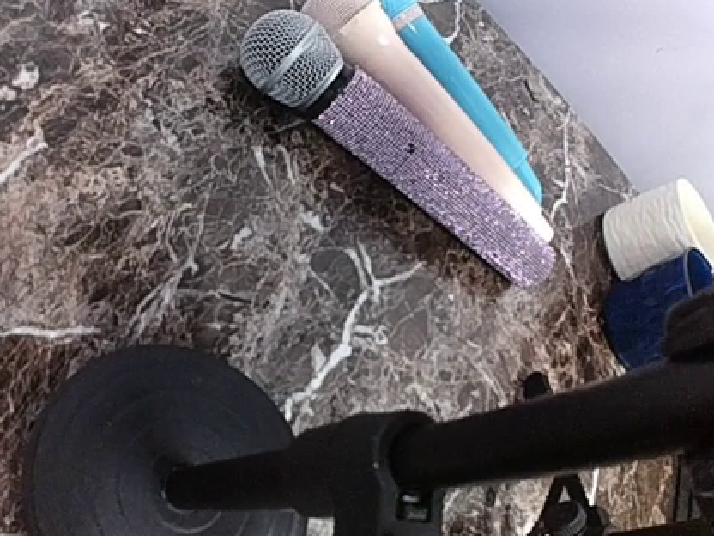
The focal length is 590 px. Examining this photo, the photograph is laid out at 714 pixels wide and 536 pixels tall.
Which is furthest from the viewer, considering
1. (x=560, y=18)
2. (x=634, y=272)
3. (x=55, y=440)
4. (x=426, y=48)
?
(x=560, y=18)

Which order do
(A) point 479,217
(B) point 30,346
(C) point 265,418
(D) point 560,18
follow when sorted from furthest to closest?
(D) point 560,18 → (A) point 479,217 → (C) point 265,418 → (B) point 30,346

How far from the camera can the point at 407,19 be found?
15.42 inches

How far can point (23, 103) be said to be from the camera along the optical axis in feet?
0.761

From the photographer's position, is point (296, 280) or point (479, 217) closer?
point (296, 280)

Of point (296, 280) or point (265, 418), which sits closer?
point (265, 418)

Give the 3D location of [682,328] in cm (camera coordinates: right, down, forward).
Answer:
(3.8, 0.7, 6.2)

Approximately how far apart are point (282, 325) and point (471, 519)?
0.147 meters

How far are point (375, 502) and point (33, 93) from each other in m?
0.242

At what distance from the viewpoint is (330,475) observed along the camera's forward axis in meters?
0.103

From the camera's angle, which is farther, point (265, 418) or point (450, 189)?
point (450, 189)

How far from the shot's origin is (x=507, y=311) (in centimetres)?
38.2

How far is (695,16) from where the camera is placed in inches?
21.11

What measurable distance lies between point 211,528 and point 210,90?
0.219m

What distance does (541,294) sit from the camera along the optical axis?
41.6 cm

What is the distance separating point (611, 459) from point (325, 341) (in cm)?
22.2

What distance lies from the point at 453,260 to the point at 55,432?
0.258m

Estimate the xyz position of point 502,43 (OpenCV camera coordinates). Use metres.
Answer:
(0.146, -0.228, 0.557)

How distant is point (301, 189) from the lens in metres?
0.315

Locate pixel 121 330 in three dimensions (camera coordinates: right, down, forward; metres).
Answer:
(-0.096, 0.025, 0.226)

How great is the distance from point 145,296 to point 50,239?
0.154 feet

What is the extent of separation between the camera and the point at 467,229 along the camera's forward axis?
35.8 centimetres

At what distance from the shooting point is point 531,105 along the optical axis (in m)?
0.536
